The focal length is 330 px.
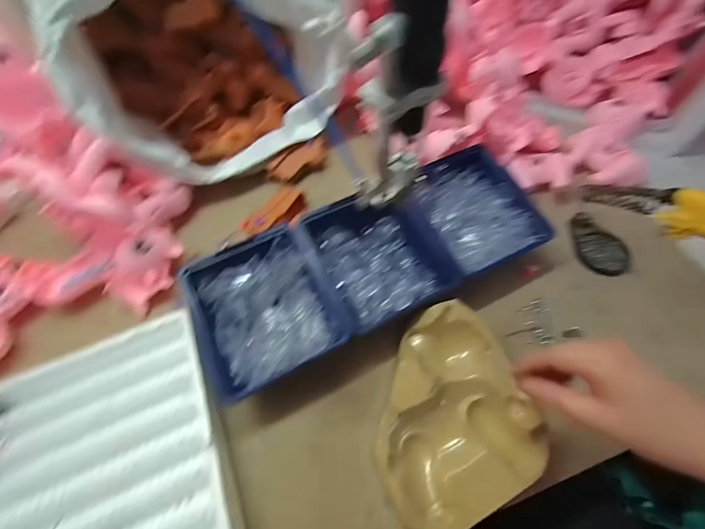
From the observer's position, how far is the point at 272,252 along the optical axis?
0.41 metres

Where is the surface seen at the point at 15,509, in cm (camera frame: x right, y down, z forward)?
(-31.4, 22.8, 31.4)

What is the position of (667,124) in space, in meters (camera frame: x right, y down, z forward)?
(0.524, -0.233, 0.544)

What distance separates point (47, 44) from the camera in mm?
359

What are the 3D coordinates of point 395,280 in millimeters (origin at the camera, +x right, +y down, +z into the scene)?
(54, 20, 415)

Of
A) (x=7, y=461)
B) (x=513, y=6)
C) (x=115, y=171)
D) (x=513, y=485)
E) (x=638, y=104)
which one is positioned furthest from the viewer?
(x=513, y=6)

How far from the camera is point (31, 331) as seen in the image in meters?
0.42

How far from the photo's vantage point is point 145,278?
1.413 feet

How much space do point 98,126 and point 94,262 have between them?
18.4 cm

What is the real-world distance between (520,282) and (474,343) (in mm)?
158

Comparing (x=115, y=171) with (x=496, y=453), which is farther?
(x=115, y=171)

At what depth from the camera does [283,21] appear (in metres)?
0.49

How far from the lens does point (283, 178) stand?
0.53 metres

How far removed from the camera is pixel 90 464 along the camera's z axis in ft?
1.10

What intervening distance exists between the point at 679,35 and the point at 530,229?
0.48 meters

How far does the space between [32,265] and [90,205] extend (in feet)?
0.47

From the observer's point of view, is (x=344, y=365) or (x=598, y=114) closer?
(x=344, y=365)

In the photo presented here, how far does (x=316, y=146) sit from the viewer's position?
1.796ft

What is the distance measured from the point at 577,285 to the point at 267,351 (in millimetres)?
406

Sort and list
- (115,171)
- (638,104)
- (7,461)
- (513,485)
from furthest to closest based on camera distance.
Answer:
(638,104) > (115,171) > (7,461) > (513,485)

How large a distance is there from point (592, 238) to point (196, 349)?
1.743ft

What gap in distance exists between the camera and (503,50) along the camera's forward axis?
568 mm
